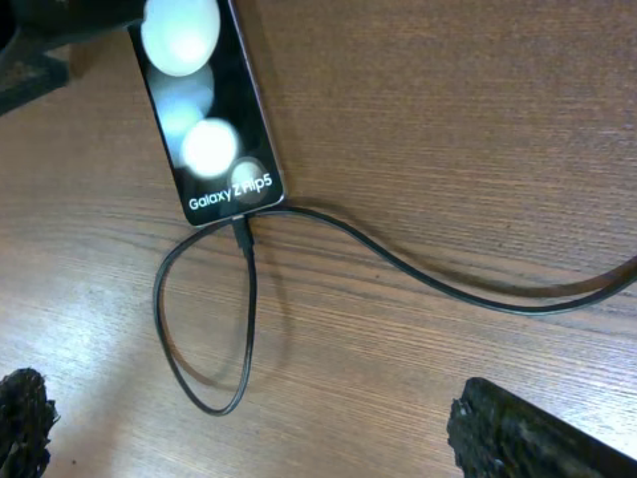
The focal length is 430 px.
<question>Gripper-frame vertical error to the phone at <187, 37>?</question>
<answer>7.3 cm up</answer>
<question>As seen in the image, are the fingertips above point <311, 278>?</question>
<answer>No</answer>
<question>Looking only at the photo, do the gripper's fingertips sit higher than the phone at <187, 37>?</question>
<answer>No</answer>
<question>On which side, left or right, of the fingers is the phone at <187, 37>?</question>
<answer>Left</answer>
